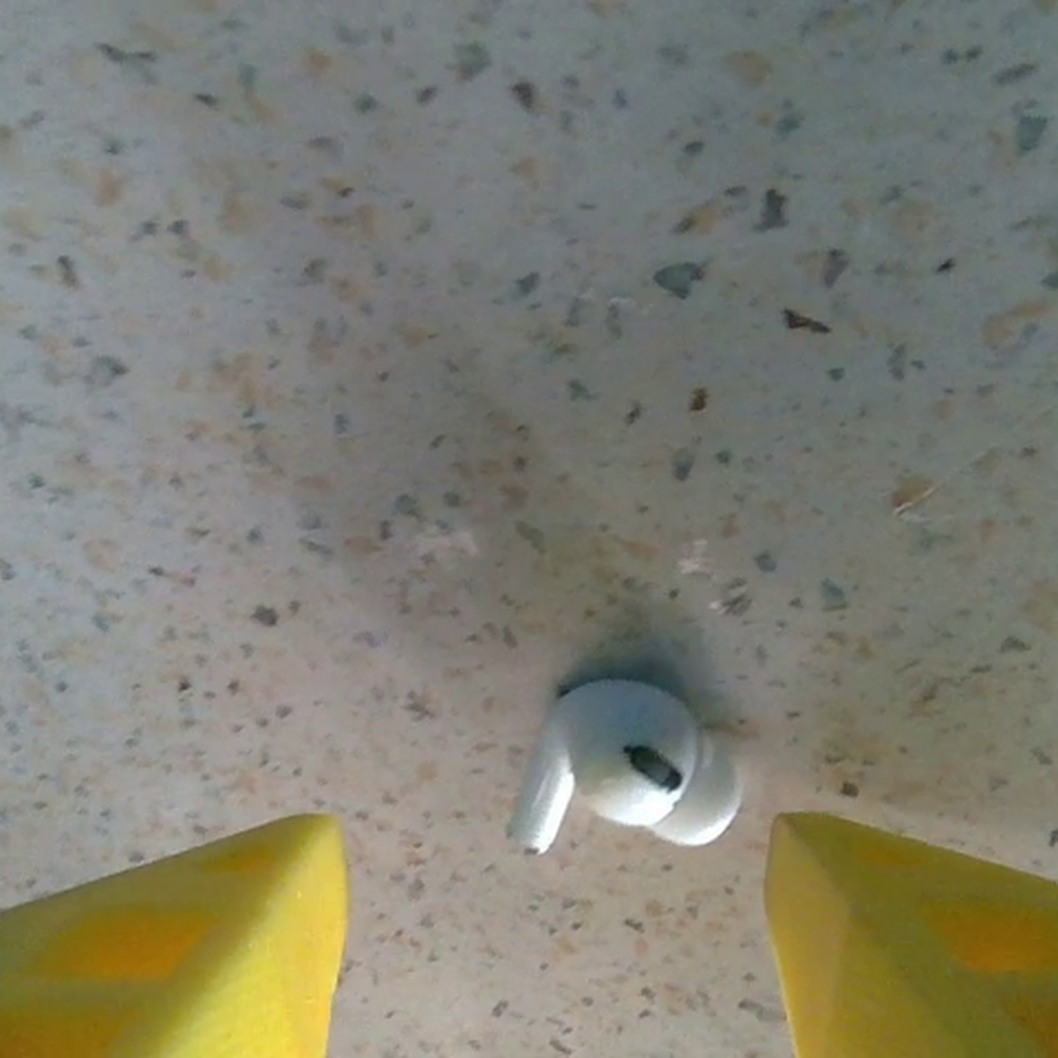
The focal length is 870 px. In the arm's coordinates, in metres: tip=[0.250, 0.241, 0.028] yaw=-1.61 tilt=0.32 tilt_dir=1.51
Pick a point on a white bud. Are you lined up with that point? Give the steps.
White bud: pixel (627, 768)
Spot straight below the gripper: (581, 798)
Gap right in the picture ≈ 0.006 m
Gap up in the picture ≈ 0.005 m
Picture right, in the arm's axes = (cos(yaw), sin(yaw)) = (cos(-1.61), sin(-1.61)) = (-0.039, -0.999)
Picture up, in the arm's axes = (-sin(yaw), cos(yaw)) = (0.999, -0.039)
Move = gap right × picture right + gap up × picture up = 0.006 × (-0.039, -0.999) + 0.005 × (0.999, -0.039) = (0.005, -0.006) m
Target = tip + move = (0.250, 0.241) + (0.005, -0.006) = (0.255, 0.235) m
Distance to move = √(0.005² + (-0.006)²) = 0.008 m
Lined up (within 0.02 m)? 0.008 < 0.02, so yes
